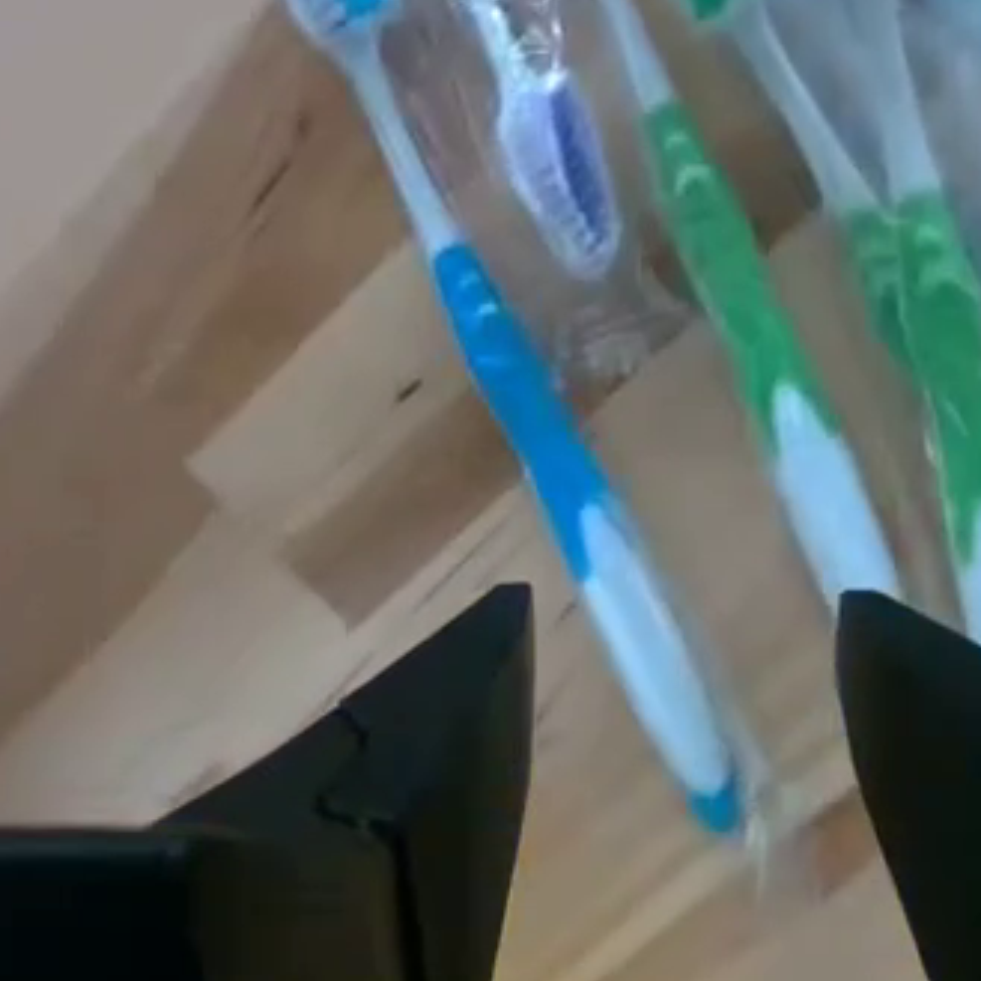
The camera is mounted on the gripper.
As viewed from the wrist camera, by how much is the toothbrush at <794, 418> above or below the gripper's line?
Answer: You need 0.5 centimeters up.
As viewed from the wrist camera, by how much is the brush at <547, 138> above or below the gripper's line?
Answer: You need 5.3 centimeters up.
Teleop check — nudging the hand 5 centimeters forward, would it still be short of the toothbrush at <794, 418>?
Answer: Yep.
What's the left-right separation from the fingertips to the toothbrush at <794, 418>?
Answer: 2.6 centimeters right or so.
Measured only along the gripper's pointing direction, how far away from the fingertips is the brush at <547, 138>?
Answer: 7.0 centimeters or so.
